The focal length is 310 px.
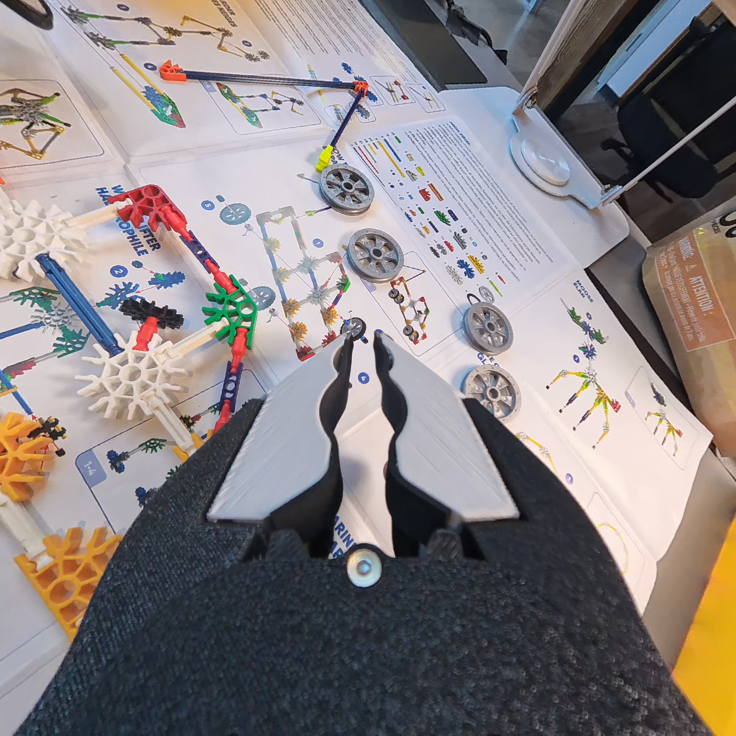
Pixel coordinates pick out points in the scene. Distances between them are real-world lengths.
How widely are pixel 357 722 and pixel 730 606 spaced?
0.284m

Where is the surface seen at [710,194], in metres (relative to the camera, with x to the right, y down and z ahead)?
(2.757, -1.400, 2.486)

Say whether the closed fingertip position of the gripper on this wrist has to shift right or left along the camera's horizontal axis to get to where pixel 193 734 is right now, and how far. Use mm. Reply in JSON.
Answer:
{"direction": "left", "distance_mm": 21}

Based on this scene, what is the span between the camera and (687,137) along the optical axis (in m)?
0.242

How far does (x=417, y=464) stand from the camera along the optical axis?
74 millimetres

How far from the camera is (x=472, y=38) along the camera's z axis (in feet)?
1.281

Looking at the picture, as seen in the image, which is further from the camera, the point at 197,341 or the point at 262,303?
the point at 262,303

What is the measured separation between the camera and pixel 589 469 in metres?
0.209

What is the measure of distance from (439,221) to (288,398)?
0.214 metres

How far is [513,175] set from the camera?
302 millimetres

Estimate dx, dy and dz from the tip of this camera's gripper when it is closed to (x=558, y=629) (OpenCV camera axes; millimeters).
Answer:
(28, 52, -108)

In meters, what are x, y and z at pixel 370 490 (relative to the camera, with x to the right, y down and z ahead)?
(0.001, 0.061, 0.154)

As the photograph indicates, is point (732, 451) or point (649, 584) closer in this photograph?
point (649, 584)

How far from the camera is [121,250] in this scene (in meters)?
0.153

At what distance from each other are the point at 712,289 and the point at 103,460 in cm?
44.5

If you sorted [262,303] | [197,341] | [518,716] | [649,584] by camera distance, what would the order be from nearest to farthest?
[518,716] < [197,341] < [262,303] < [649,584]

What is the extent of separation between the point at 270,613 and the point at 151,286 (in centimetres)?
16.1

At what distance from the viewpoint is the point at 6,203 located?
0.134 metres

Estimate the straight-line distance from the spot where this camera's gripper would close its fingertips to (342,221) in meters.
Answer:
0.103

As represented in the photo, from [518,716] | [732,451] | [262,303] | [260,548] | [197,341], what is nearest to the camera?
[518,716]

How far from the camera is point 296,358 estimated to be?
0.165 meters

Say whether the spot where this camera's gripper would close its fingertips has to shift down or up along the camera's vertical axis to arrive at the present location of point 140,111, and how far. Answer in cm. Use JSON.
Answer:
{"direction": "up", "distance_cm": 13.7}

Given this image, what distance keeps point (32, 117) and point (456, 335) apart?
260 mm

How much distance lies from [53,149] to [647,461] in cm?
41.6

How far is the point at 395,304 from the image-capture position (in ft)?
0.659

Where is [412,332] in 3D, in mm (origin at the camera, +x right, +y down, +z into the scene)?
(29, -23, 198)

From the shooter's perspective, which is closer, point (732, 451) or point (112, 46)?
point (112, 46)
